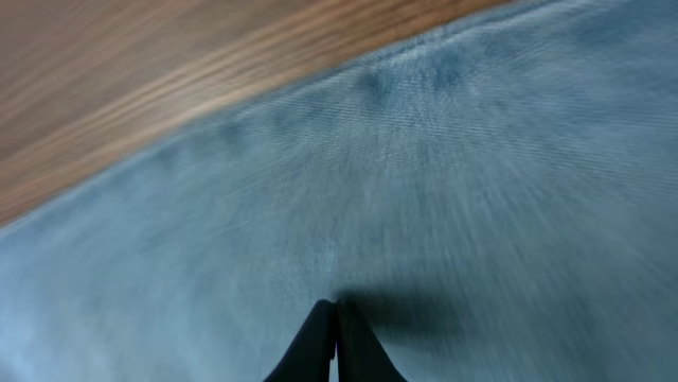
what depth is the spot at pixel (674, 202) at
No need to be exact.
0.07 m
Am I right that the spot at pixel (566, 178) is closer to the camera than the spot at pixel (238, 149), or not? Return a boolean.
true
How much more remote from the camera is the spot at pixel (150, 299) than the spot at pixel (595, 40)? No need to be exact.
0.07 m
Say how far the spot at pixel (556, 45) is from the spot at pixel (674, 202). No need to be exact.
0.04 m
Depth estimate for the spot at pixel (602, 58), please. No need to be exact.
0.07 m
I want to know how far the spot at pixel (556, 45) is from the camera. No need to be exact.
0.07 m
